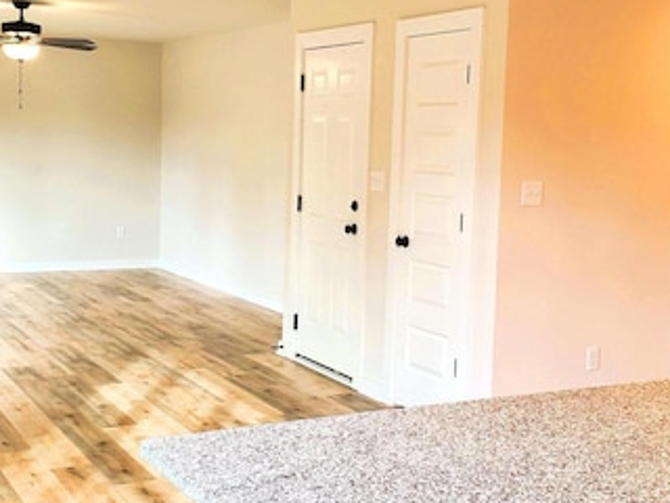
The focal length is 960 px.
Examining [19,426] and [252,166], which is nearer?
[19,426]

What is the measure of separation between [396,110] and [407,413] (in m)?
3.52

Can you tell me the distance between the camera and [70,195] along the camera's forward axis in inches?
397

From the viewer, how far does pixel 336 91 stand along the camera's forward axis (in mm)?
5760

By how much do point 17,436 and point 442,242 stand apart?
2.24 m

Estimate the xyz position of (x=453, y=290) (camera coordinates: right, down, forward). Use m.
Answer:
(0.60, 0.19, 4.80)

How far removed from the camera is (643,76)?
4787 mm

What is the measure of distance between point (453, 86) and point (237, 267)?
14.4 ft

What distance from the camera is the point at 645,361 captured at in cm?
500

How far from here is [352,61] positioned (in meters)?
5.54

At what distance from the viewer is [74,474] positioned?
4079 millimetres

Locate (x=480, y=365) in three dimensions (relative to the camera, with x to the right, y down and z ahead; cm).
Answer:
(70, 55, 461)

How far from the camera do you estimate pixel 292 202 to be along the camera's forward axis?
20.8 feet

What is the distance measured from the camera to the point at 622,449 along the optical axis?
1.64m

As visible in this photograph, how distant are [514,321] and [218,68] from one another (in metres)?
5.19

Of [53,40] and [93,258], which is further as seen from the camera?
[93,258]

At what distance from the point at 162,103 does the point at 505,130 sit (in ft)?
21.6

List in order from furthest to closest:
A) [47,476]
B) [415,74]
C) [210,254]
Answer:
[210,254], [415,74], [47,476]

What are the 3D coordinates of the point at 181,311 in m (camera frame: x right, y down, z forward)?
(-1.26, 0.49, 7.97)

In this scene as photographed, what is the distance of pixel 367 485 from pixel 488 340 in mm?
3206

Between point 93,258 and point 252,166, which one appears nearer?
point 252,166

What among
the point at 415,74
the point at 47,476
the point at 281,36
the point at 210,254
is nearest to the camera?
the point at 47,476

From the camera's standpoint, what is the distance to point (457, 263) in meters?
4.76
